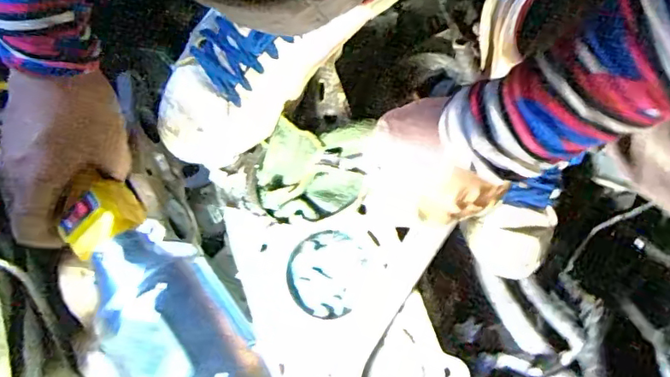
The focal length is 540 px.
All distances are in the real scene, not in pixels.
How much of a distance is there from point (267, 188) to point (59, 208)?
17.4 centimetres

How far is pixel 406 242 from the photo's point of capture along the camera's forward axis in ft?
1.50

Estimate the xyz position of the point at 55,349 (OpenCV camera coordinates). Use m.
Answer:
(-0.288, 0.164, 0.581)

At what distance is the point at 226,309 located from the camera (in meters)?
0.35

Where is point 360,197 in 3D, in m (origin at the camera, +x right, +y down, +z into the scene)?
(0.022, 0.007, 0.467)

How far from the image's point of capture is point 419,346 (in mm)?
459

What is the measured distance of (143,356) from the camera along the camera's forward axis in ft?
1.08

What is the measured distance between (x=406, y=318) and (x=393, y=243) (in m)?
0.06

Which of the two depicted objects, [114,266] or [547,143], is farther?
[114,266]

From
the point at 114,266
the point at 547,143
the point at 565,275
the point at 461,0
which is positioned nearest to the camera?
the point at 547,143

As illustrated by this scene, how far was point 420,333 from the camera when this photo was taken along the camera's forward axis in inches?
17.98

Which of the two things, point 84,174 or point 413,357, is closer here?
point 84,174

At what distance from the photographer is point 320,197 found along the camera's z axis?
0.47 metres

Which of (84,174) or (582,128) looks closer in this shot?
(582,128)

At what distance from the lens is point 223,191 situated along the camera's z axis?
19.25 inches

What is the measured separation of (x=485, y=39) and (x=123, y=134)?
342mm

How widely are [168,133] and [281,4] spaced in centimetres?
17.1

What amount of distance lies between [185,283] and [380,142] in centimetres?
20.1

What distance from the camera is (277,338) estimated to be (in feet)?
1.53

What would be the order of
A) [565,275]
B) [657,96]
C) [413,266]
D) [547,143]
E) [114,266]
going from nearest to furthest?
[657,96], [547,143], [114,266], [413,266], [565,275]

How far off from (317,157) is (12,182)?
226mm

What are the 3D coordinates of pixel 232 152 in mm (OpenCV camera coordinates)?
(-88, -32, 472)

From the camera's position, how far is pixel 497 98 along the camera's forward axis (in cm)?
26.0
